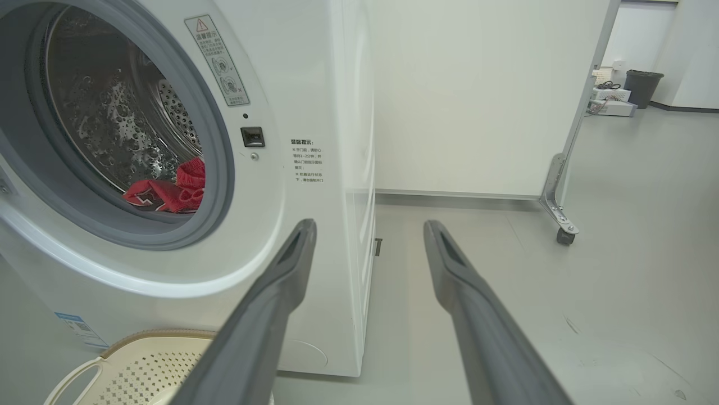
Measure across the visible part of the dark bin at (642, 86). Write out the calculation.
Actual size ~ 24.4 cm
Edges: (626, 78), (653, 92)
Size in the image = sqrt((653 - 626)**2 + (92 - 78)**2) = 30 px
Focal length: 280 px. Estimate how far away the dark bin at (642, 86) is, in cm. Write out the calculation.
Distance from the camera = focal length * actual size / size in the image = 280 * 24.4 / 30 = 227.7 cm
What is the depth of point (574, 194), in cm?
100.0
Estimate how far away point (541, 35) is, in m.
0.653
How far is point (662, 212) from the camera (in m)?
0.877
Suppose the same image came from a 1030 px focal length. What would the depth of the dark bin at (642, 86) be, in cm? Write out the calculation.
Distance from the camera = focal length * actual size / size in the image = 1030 * 24.4 / 30 = 837.7 cm
